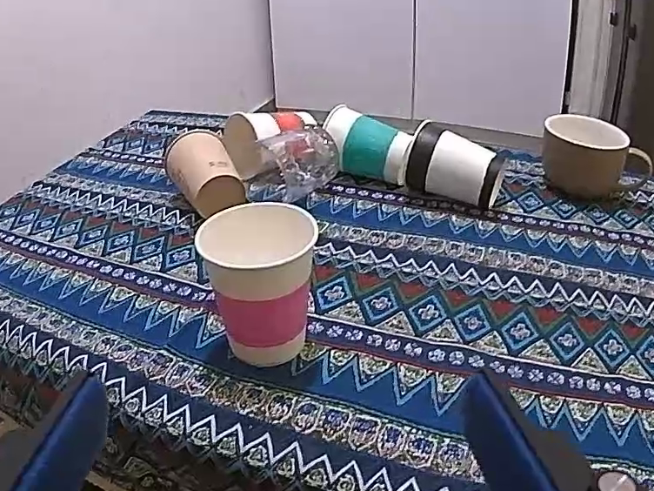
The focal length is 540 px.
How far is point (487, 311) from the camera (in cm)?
38.3
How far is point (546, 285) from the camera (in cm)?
40.2
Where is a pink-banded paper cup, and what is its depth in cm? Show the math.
Position in the image: (255, 238)
Endpoints: (256, 203), (256, 365)
Size in pixels = 365 - 203 = 162 px
Real size ≈ 10.8 cm
Depth = focal length · real size / size in pixels = 540 · 10.8 / 162 = 36.0 cm
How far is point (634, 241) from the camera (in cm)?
44.4
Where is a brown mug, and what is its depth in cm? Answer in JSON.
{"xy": [583, 151], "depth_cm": 47.6}
